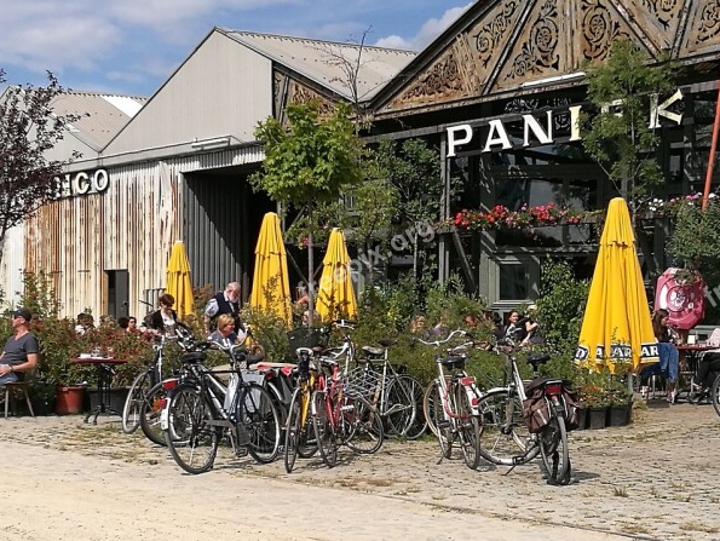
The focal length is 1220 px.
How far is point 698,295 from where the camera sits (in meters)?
17.8

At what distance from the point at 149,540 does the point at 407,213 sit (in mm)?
16451

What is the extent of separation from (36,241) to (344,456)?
23716 mm

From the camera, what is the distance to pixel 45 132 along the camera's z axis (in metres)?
23.7

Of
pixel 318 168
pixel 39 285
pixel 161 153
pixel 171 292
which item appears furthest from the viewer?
pixel 161 153

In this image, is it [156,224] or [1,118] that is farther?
[156,224]

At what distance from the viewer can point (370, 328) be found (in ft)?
44.9

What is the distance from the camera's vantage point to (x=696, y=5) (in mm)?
18047

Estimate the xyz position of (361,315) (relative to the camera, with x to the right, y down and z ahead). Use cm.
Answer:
(1, 53, 1445)

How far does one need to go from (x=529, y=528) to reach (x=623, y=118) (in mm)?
11710

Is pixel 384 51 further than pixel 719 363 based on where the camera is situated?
Yes

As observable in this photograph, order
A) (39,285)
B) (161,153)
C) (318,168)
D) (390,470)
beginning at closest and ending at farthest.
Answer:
(390,470), (318,168), (39,285), (161,153)

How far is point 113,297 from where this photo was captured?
100 ft

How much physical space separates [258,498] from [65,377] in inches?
288

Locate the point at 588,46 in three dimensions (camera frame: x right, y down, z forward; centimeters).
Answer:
(370, -362, 1970)

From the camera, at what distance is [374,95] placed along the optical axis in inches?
938

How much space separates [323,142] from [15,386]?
4.89 m

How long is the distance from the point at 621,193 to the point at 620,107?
4.37ft

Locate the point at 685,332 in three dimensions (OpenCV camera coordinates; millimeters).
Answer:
(4805, 910, 17815)

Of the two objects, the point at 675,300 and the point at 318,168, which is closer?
the point at 318,168

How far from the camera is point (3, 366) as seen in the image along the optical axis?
581 inches

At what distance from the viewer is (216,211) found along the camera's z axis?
29.2m

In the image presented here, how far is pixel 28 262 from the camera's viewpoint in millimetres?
33582
